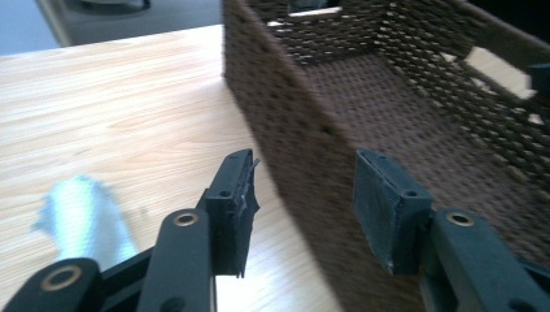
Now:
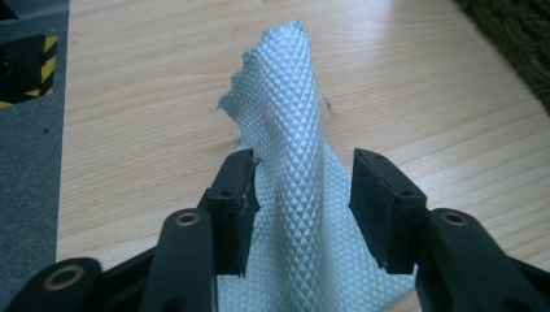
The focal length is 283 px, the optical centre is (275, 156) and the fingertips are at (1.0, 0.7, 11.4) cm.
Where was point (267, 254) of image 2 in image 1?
out of view
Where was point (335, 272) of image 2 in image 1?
out of view
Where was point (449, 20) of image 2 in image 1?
[243, 138]
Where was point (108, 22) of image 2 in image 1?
out of view
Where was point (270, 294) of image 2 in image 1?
out of view
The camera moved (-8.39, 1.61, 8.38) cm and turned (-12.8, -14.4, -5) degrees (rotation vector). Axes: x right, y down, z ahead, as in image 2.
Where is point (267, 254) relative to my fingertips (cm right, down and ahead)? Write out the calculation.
In image 1: out of view, so can't triangulate
Depth by eye ≈ 13.4 cm
Right of the camera = (x − centre x) × depth / focal length = (267 − 275) × 13.4 / 283 = -0.4 cm
Down from the camera = (y − centre y) × depth / focal length = (254 − 156) × 13.4 / 283 = 4.6 cm
From the fingertips = (right, down, depth) − fingertips = (-0.4, 4.6, 13.4) − (1.0, 0.7, 11.4) = (-1.4, 3.9, 2.0) cm
Between the fingers? no
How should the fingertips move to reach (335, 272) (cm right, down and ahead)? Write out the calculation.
In image 1: out of view, so can't triangulate
Depth by eye ≈ 12.3 cm
Right of the camera = (x − centre x) × depth / focal length = (335 − 275) × 12.3 / 283 = 2.6 cm
Down from the camera = (y − centre y) × depth / focal length = (272 − 156) × 12.3 / 283 = 5.0 cm
From the fingertips = (right, down, depth) − fingertips = (2.6, 5.0, 12.3) − (1.0, 0.7, 11.4) = (1.6, 4.3, 0.9) cm
Between the fingers? no
